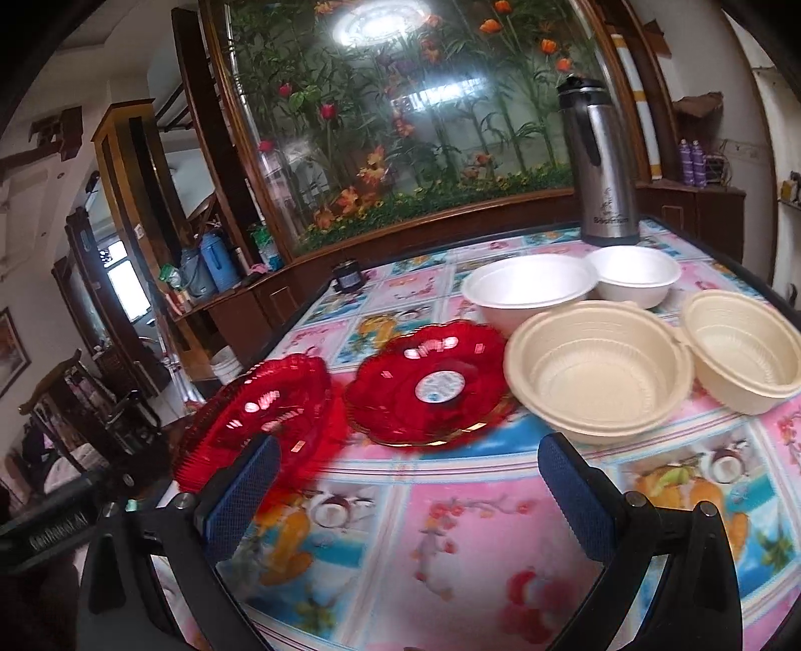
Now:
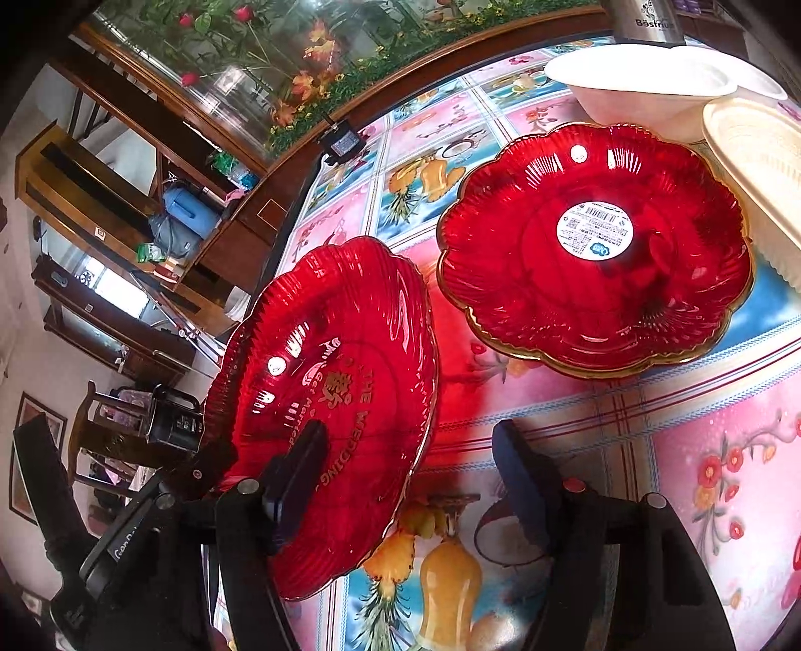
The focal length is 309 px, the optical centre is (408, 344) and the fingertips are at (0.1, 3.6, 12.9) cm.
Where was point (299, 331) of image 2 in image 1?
[270, 394]
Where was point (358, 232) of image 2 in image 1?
[327, 352]
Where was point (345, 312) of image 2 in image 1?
[299, 393]
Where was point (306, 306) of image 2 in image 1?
[279, 383]
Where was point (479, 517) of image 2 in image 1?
[318, 501]
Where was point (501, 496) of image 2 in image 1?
[333, 494]
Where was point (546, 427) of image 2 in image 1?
[364, 470]
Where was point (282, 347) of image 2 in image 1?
[259, 399]
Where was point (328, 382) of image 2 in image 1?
[275, 427]
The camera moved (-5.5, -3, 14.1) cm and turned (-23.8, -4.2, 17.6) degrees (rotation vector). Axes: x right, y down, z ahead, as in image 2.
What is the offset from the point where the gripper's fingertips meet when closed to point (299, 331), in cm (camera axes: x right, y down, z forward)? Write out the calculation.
Same point in image 1: (270, 394)
Lens distortion: too large to triangulate
Estimated depth ≈ 19.6 cm
Right of the camera ≈ -7.2 cm
Down from the camera ≈ -0.9 cm
From the fingertips = (right, down, depth) - fingertips = (-7.2, -0.9, 19.6) - (0.1, 3.6, 12.9) = (-7.3, -4.5, 6.7) cm
Between the fingers? no
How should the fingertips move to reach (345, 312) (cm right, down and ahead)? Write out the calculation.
Same point in image 1: (299, 393)
Lens distortion: too large to triangulate
Estimated depth ≈ 18.4 cm
Right of the camera = (x - centre x) × depth / focal length = (345 - 408) × 18.4 / 309 = -3.8 cm
Down from the camera = (y - centre y) × depth / focal length = (312 - 344) × 18.4 / 309 = -1.9 cm
From the fingertips = (right, down, depth) - fingertips = (-3.8, -1.9, 18.4) - (0.1, 3.6, 12.9) = (-3.9, -5.5, 5.5) cm
Between the fingers? no
